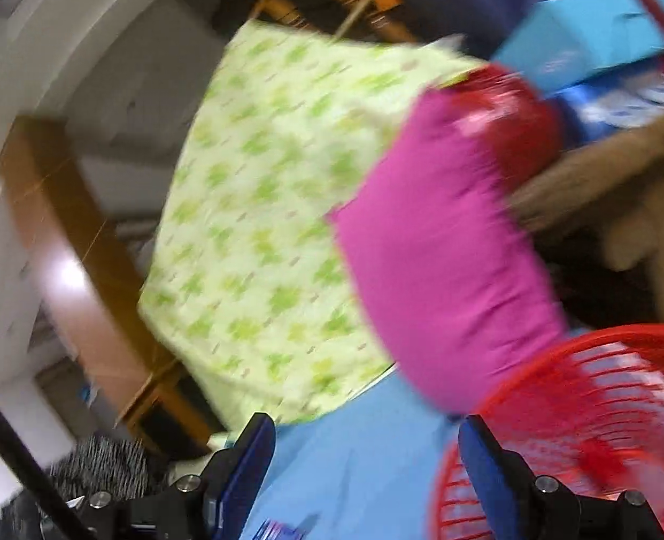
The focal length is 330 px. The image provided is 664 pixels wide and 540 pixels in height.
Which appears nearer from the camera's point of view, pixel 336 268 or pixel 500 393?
pixel 500 393

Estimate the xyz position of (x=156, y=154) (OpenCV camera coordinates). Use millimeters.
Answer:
(-1920, -1330, 3079)

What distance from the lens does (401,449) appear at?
1.548 feet

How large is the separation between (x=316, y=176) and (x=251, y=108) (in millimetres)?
564

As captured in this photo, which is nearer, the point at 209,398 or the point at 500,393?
the point at 500,393

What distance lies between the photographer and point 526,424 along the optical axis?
0.744ft

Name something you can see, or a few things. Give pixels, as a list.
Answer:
- basket (625, 461)

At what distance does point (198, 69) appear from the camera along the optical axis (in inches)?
101.87

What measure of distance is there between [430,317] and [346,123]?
1.671ft

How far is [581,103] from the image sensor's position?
11.39 inches

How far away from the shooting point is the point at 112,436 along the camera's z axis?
1.036 metres

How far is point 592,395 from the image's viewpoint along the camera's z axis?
0.212 metres

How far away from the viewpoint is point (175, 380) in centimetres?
119.5

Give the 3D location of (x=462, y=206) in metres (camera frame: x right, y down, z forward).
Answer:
(0.100, -0.052, 0.239)

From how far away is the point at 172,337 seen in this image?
1198 millimetres

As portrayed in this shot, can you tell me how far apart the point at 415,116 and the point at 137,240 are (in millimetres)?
4663

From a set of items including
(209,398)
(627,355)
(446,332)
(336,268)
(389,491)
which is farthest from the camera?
(209,398)

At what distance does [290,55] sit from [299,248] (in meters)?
0.685
